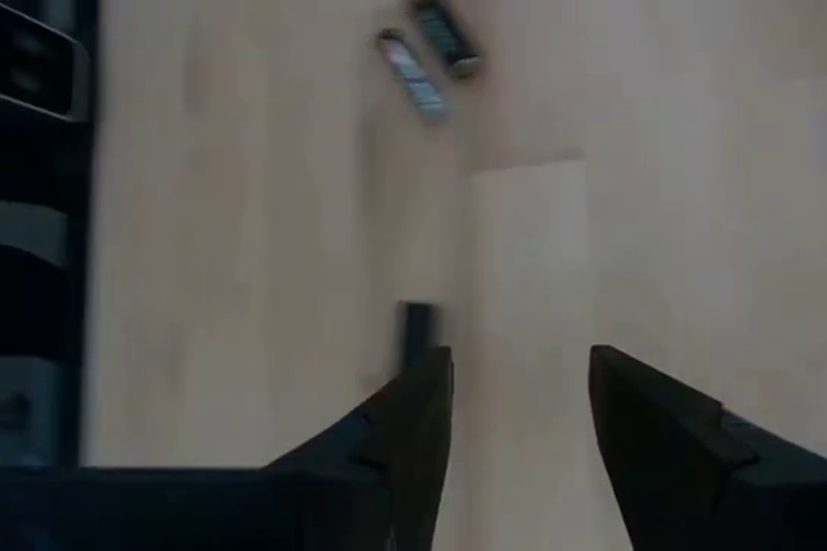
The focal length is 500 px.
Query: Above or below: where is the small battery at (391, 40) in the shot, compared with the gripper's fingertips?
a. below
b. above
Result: b
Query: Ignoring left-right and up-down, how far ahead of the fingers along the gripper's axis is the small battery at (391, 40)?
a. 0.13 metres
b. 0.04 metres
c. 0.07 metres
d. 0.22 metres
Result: a
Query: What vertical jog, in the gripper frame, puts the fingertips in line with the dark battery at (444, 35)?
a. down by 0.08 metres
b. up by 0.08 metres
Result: b
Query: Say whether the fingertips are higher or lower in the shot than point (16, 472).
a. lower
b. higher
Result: b
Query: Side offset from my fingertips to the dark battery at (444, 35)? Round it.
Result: Left by 0.02 metres
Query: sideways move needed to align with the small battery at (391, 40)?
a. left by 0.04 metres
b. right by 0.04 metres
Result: a
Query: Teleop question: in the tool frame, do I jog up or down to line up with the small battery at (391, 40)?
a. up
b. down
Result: a
